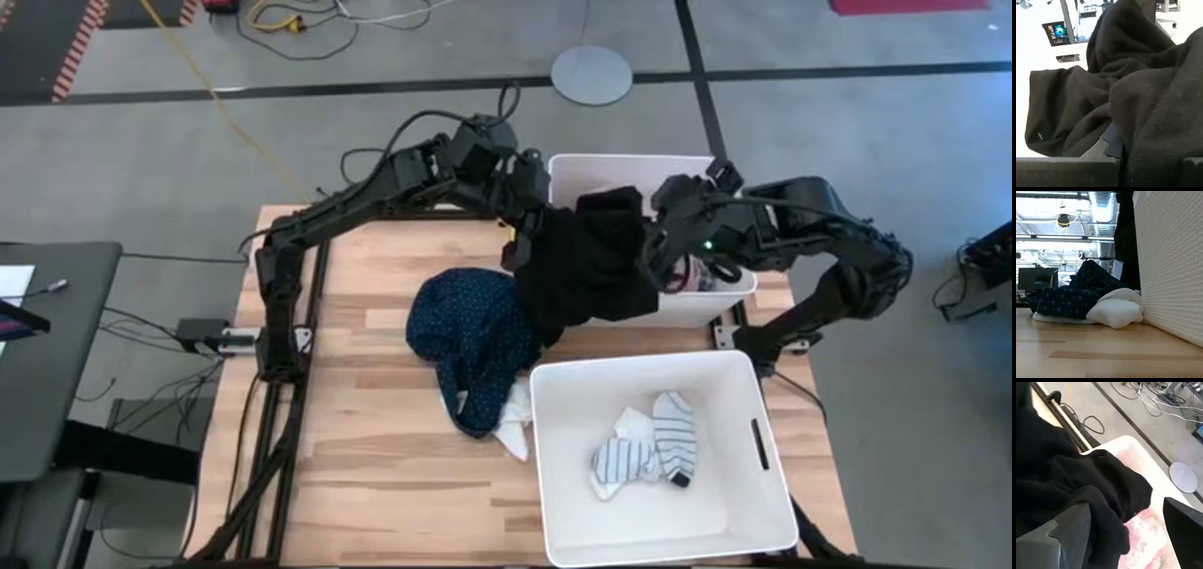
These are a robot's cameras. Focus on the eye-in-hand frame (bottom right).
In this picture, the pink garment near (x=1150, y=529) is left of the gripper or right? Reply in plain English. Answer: I'd say right.
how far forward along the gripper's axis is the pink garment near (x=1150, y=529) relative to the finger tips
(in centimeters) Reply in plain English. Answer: Estimated 23 cm.
